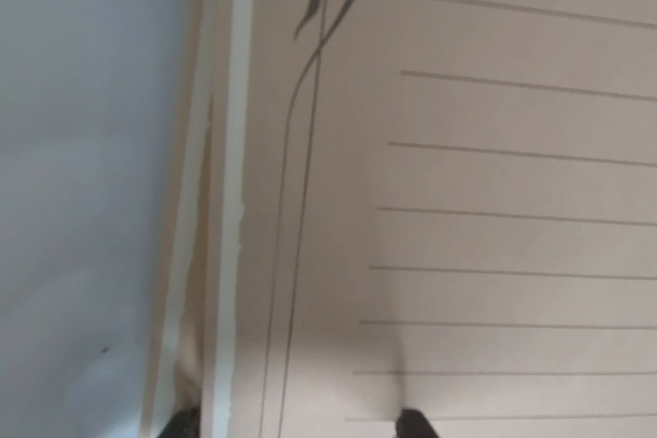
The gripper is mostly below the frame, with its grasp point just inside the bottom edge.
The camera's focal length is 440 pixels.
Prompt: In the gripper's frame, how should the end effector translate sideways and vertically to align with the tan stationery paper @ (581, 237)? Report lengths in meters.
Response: The in-plane displacement from the gripper axis to the tan stationery paper @ (581, 237) amounts to 0.059 m to the right and 0.038 m up.

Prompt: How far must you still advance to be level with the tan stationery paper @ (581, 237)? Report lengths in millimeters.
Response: Roughly 14 mm.

